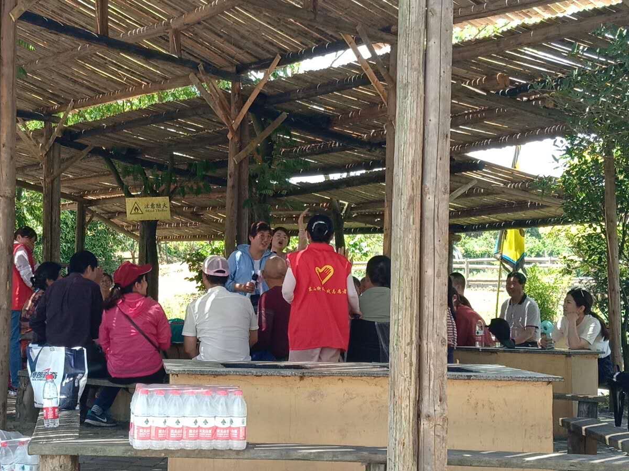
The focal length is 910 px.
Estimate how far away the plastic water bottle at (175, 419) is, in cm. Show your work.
Opposite edges: (174, 389), (174, 449)
Physical size ≈ 23.9 cm
Size in pixels = 449 - 389 = 60 px
Distance = focal length * physical size / size in pixels = 910 * 23.9 / 60 = 362.5 cm
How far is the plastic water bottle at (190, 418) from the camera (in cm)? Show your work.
Opposite edges: (189, 388), (190, 449)
Physical size ≈ 24.3 cm
Size in pixels = sqrt((190 - 189)^2 + (449 - 388)^2) = 61 px
Distance = focal length * physical size / size in pixels = 910 * 24.3 / 61 = 362.5 cm
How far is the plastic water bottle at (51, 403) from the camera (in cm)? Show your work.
Opposite edges: (50, 372), (50, 427)
Physical size ≈ 27.7 cm
Size in pixels = 427 - 372 = 55 px
Distance = focal length * physical size / size in pixels = 910 * 27.7 / 55 = 458.3 cm
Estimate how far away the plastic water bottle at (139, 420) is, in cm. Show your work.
Opposite edges: (141, 384), (138, 449)
Physical size ≈ 26.0 cm
Size in pixels = sqrt((141 - 138)^2 + (449 - 384)^2) = 65 px
Distance = focal length * physical size / size in pixels = 910 * 26.0 / 65 = 364.0 cm
